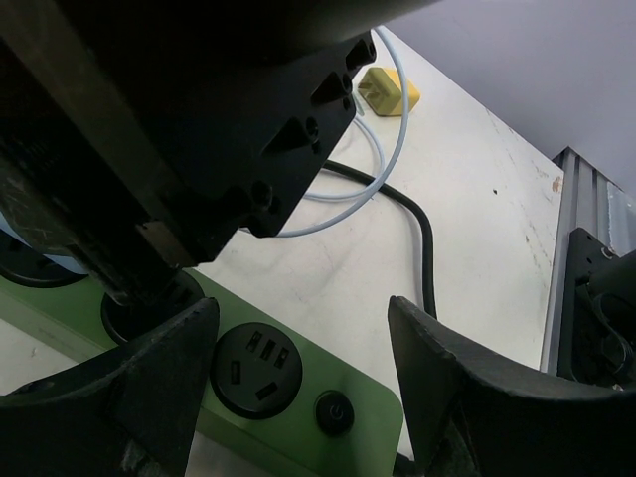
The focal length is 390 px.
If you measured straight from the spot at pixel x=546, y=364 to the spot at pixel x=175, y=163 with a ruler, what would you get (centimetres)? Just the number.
29.2
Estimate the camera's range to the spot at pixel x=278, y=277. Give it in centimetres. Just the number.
21.2
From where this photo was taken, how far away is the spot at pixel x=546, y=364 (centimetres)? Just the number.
26.4
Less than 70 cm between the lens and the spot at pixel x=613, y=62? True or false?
True
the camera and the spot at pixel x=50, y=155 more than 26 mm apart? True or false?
True
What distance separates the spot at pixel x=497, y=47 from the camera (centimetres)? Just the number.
50.2
